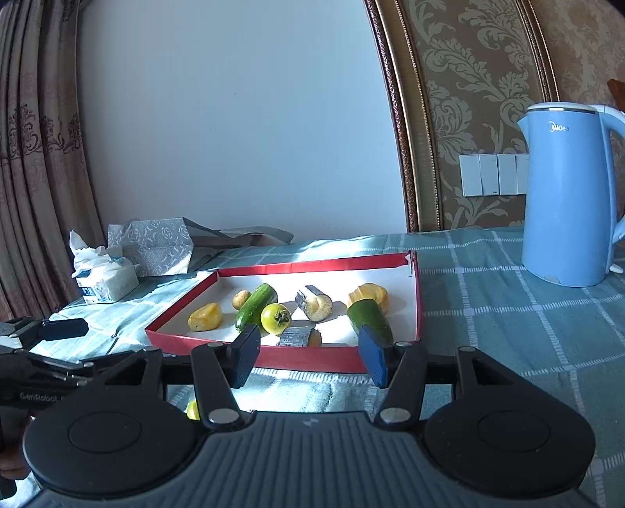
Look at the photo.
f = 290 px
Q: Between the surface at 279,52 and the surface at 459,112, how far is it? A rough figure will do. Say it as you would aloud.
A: forty-eight centimetres
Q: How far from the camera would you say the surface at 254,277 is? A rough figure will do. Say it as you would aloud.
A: forty-six centimetres
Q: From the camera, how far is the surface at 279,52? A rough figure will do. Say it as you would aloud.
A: sixty-three centimetres
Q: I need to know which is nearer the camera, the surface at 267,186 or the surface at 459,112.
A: the surface at 459,112
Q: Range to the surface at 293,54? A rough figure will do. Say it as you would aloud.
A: sixty-two centimetres
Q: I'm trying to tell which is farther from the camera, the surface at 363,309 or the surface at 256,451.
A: the surface at 363,309
